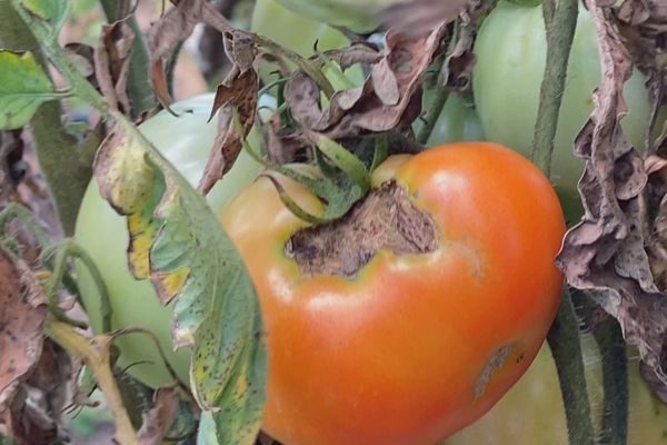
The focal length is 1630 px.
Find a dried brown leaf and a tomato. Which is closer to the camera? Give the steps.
Dried brown leaf: at (227, 131), depth ~ 37.4 cm
Tomato: at (115, 241), depth ~ 41.4 cm
Depths: 37.4 < 41.4
Closer to the camera: dried brown leaf
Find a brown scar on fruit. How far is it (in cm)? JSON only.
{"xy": [365, 234], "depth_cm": 36.5}
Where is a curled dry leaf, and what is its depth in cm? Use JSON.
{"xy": [376, 92], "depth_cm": 36.2}
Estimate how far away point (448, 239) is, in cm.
34.9
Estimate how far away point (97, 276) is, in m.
0.416
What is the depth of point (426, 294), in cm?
34.6
